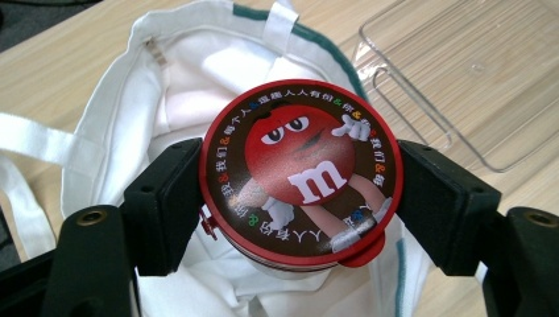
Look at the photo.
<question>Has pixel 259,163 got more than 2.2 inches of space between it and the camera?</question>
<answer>yes</answer>
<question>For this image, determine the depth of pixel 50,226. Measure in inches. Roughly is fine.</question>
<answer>~11 inches</answer>
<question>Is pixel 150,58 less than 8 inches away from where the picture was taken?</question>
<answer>no</answer>
